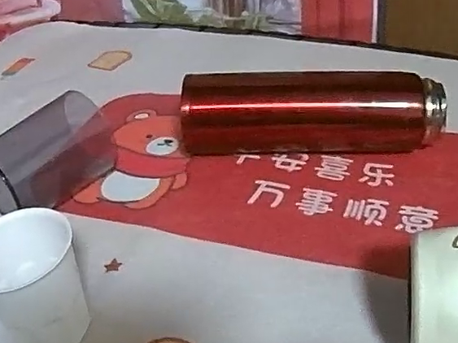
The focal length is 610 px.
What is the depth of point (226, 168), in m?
0.467
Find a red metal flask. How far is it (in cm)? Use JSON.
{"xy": [307, 112], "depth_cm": 44.5}
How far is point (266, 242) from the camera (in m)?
0.402
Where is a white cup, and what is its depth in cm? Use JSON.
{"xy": [19, 259], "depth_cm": 33.5}
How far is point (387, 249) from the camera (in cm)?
39.3
